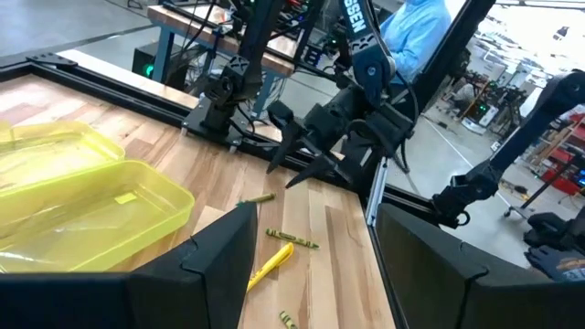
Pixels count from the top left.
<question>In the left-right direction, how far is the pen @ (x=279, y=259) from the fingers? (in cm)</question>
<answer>left 3.4</answer>
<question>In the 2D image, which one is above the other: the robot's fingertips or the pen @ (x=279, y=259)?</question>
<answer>the robot's fingertips</answer>
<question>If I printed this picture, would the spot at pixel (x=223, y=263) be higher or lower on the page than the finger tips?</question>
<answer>lower</answer>
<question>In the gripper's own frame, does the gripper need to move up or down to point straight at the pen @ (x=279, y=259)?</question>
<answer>down</answer>
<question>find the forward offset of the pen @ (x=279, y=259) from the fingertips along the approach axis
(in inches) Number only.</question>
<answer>10.4</answer>
